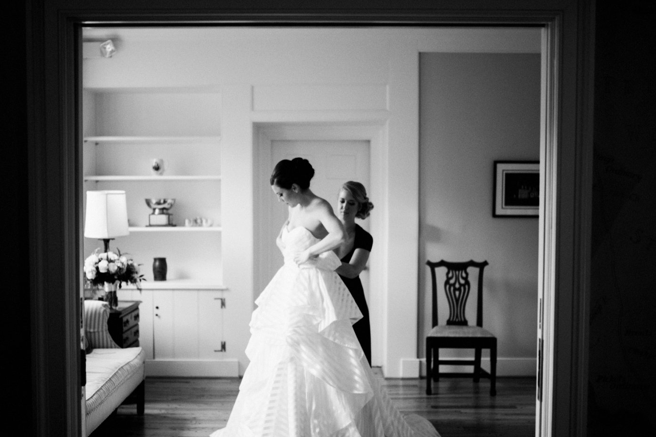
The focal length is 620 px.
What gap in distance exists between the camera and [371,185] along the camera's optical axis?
18.4 ft

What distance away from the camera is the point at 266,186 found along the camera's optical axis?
5.57 meters

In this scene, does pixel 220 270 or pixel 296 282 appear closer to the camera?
pixel 296 282

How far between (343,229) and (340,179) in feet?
7.37

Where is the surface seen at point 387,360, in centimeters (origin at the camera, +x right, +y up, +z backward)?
(51, -121, -529)

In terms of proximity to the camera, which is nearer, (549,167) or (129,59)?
(549,167)

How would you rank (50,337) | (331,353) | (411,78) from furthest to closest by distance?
(411,78), (331,353), (50,337)

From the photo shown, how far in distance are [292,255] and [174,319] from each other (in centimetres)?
222

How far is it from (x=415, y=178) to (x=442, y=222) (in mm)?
446

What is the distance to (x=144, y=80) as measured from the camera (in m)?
5.28

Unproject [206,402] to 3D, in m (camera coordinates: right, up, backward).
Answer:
(-0.89, -1.35, -4.52)

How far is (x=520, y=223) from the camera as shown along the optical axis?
5347 mm

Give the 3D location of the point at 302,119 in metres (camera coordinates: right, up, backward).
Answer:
(-0.22, 0.83, -5.26)

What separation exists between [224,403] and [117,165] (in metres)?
2.45

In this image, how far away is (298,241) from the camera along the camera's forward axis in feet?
11.2

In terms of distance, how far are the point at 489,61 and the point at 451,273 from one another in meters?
1.80

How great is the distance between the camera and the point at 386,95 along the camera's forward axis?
5.27 meters

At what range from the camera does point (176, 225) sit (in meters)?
5.61

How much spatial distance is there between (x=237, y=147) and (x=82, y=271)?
3441 millimetres

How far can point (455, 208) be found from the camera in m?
5.32

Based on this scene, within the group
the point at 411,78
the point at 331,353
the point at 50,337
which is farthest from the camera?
the point at 411,78

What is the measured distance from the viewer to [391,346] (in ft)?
17.3

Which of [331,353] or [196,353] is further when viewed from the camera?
[196,353]
